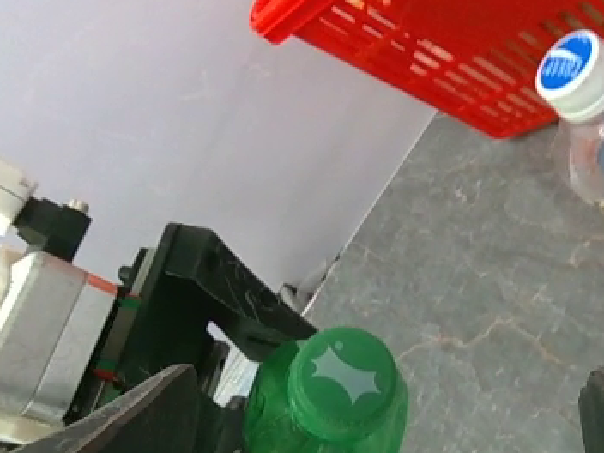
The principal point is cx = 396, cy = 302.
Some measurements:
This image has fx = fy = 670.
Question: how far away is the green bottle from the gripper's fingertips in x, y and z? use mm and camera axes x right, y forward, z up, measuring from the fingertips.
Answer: -18, 36, -16

